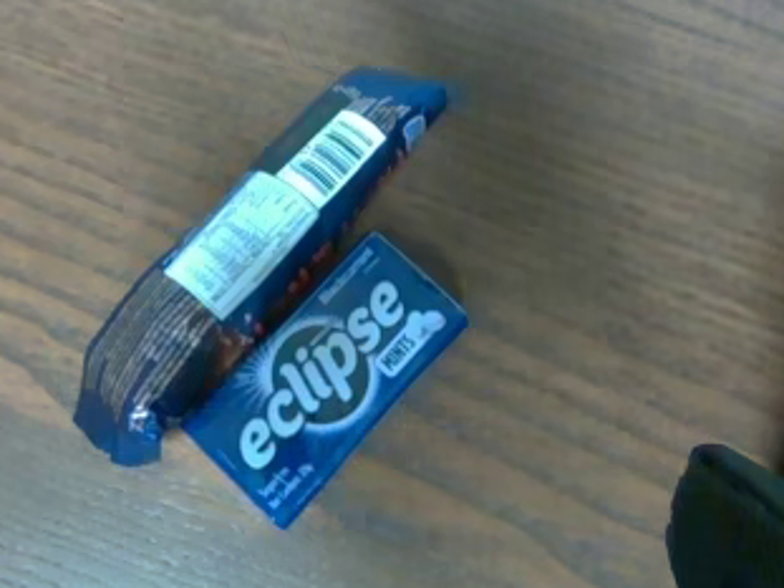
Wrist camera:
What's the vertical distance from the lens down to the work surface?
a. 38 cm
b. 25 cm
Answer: b. 25 cm
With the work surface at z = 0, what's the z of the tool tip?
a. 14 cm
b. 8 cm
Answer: a. 14 cm
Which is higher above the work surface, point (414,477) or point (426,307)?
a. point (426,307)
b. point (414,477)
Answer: a. point (426,307)
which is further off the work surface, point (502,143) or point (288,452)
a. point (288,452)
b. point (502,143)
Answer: a. point (288,452)
